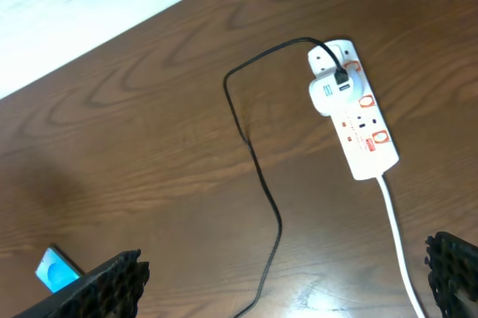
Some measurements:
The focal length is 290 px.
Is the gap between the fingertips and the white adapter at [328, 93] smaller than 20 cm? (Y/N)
N
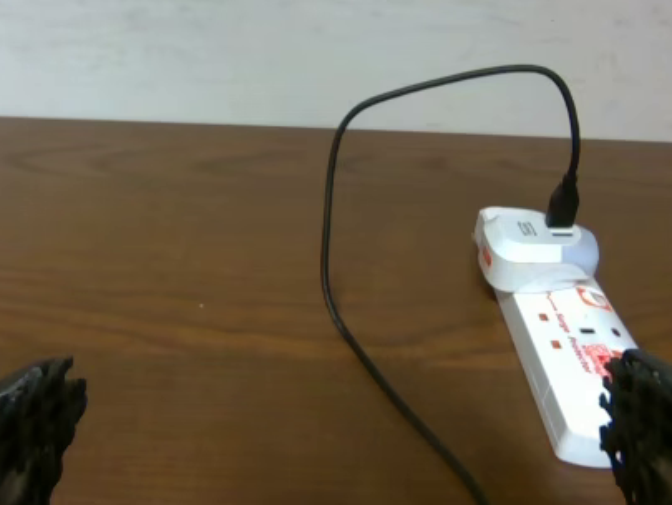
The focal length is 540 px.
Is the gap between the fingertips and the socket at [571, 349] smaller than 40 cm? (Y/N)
Y
